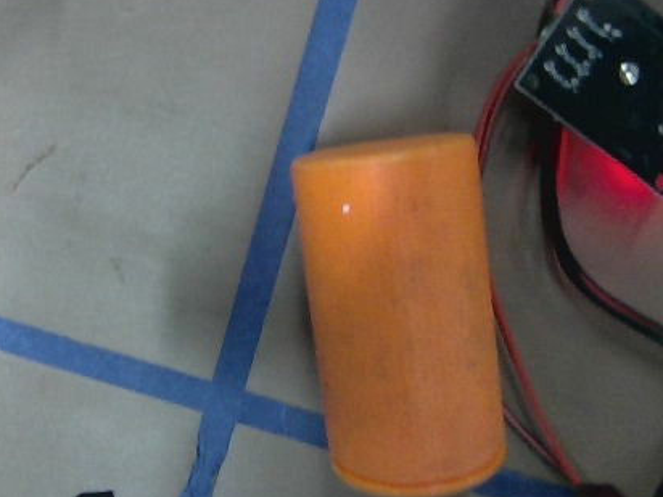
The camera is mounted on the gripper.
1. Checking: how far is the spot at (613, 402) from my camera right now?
Roughly 22.5 centimeters from the viewpoint.
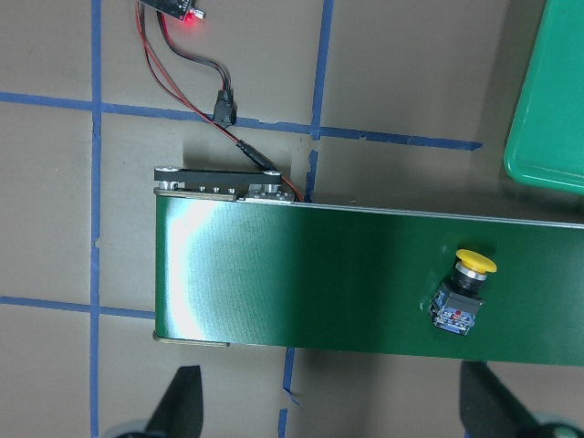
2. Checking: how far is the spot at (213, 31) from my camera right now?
Roughly 44.2 centimeters from the viewpoint.
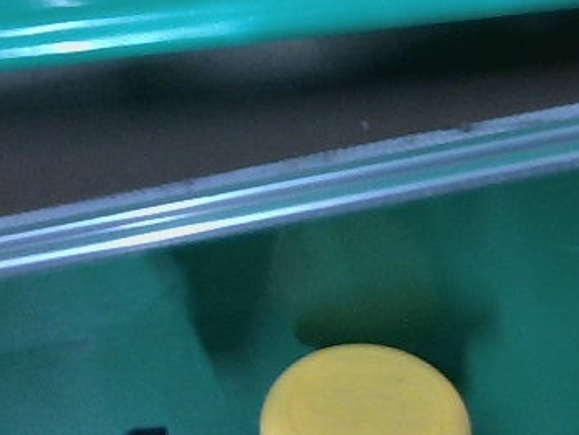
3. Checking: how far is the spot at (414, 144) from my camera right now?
Roughly 16.0 centimeters from the viewpoint.
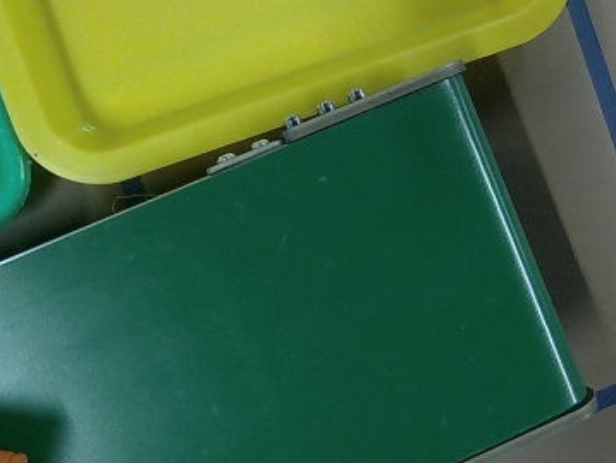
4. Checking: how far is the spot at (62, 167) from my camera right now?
Roughly 35.0 centimeters from the viewpoint.
